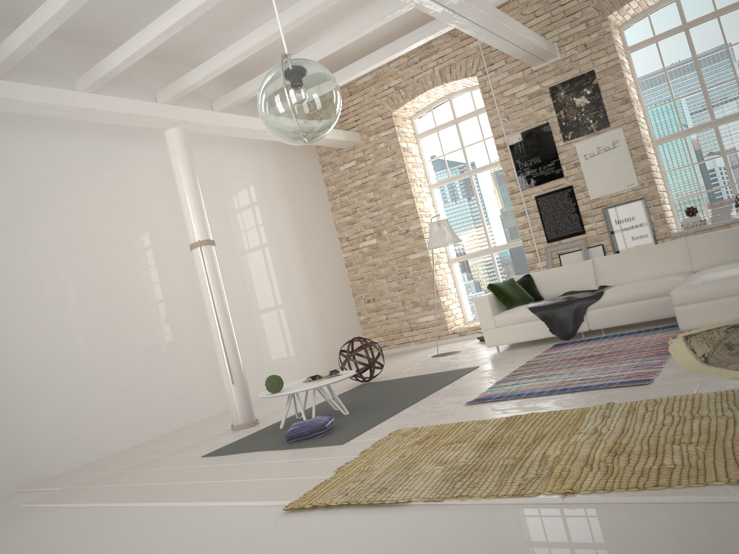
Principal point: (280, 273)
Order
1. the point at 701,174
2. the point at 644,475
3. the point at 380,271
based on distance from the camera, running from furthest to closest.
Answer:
the point at 380,271 > the point at 701,174 > the point at 644,475

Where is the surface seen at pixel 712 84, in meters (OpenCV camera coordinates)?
(5.49, -2.40, 8.18)

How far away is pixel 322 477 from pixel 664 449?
1767 millimetres

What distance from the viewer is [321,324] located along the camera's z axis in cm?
1015

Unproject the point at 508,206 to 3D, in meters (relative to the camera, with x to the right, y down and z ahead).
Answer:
(3.51, -1.03, 9.92)

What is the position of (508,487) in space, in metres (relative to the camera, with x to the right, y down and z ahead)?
(0.99, 0.93, 2.79)

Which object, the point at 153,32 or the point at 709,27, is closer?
the point at 153,32

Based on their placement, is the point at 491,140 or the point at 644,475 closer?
the point at 644,475

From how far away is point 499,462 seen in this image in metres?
3.17

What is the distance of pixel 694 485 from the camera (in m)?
2.33

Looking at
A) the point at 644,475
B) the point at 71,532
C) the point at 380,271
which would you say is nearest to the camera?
the point at 644,475

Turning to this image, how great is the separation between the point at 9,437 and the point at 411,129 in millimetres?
7676

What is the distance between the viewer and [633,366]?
15.5 feet

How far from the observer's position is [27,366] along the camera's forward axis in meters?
6.34

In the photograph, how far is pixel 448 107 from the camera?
34.0 ft

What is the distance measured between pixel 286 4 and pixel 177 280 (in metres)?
3.73

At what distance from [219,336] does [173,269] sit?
197 cm

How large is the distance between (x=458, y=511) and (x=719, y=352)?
2679 mm

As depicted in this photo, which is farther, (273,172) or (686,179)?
(273,172)

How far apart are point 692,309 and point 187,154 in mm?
4739

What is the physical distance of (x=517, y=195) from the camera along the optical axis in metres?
9.14

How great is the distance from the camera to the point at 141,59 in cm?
851

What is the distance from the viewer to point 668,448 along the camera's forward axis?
9.14 ft
